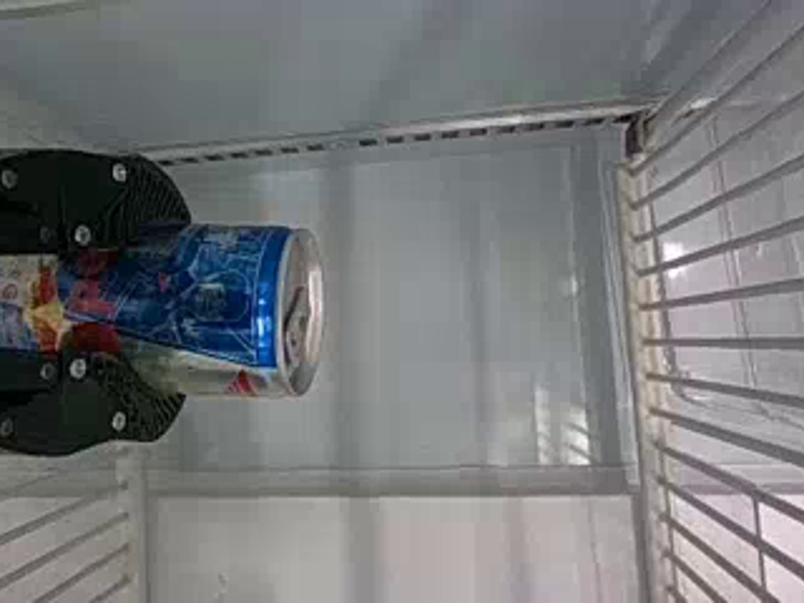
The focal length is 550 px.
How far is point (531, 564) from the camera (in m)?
0.279
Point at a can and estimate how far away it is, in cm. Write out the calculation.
Position in the image: (207, 295)
Edge pixels: (66, 310), (322, 310)
Apparent size = 322 − 66 = 256 px
Actual size ≈ 7.8 cm
Depth = focal length × actual size ÷ apparent size = 550 × 7.8 ÷ 256 = 16.8 cm
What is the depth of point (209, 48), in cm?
19.7
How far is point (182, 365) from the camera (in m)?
0.161
